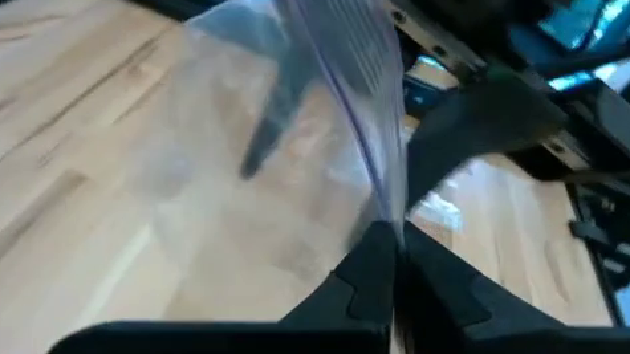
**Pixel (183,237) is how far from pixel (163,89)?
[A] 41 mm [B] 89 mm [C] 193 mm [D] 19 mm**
[C]

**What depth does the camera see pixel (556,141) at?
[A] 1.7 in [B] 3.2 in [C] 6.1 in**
[C]

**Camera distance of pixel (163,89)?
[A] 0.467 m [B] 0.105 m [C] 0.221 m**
[A]

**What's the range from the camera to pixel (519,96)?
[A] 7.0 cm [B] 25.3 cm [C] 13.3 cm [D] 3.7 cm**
[C]

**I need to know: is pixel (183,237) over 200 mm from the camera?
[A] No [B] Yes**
[B]

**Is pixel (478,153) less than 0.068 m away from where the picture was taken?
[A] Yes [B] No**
[B]

